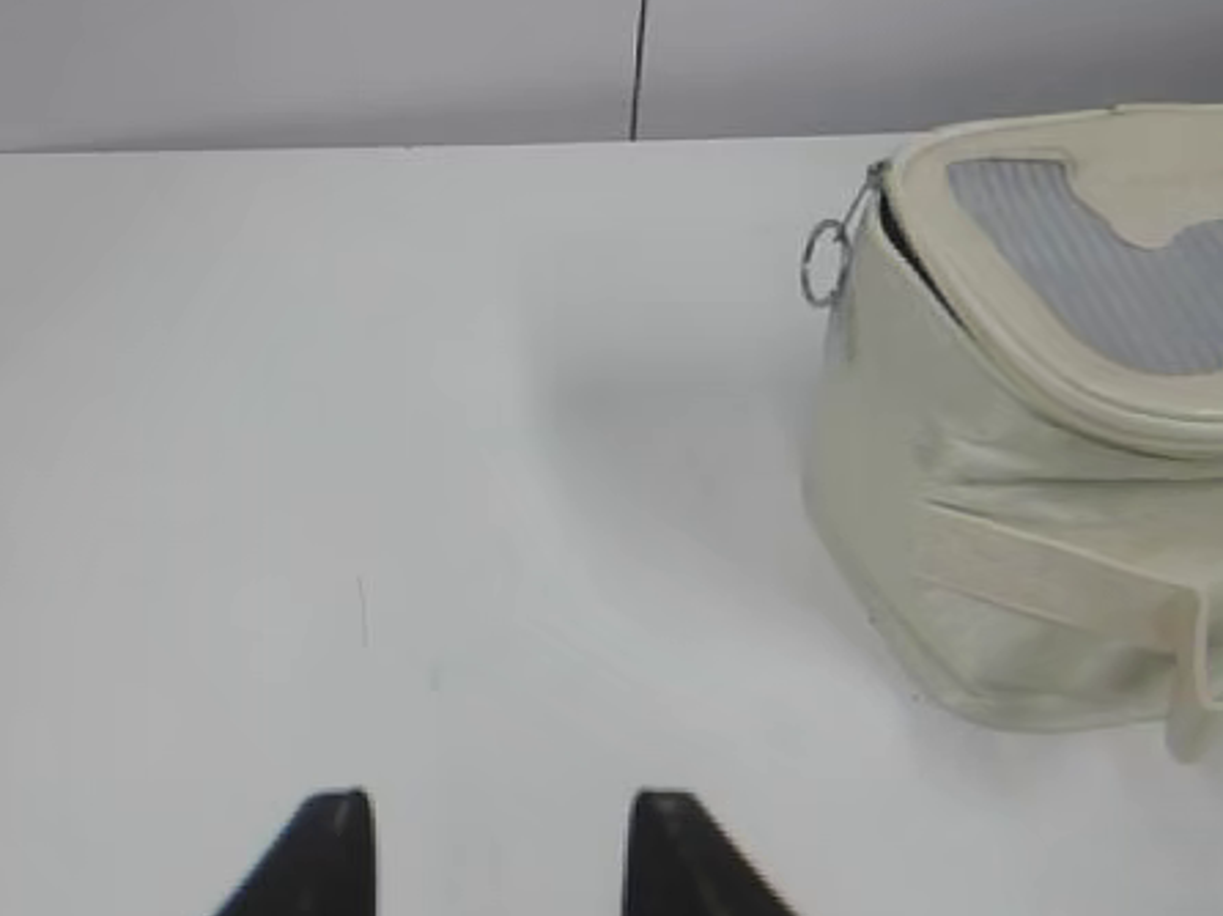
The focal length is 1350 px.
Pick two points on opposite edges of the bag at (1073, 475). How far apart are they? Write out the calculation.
Real size ≈ 20.2 cm
Opposite edges: (1073, 116), (1073, 728)
Size in the image = 728 - 116 = 612 px
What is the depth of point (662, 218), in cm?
67.6
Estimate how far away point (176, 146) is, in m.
0.746
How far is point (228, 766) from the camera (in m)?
0.439
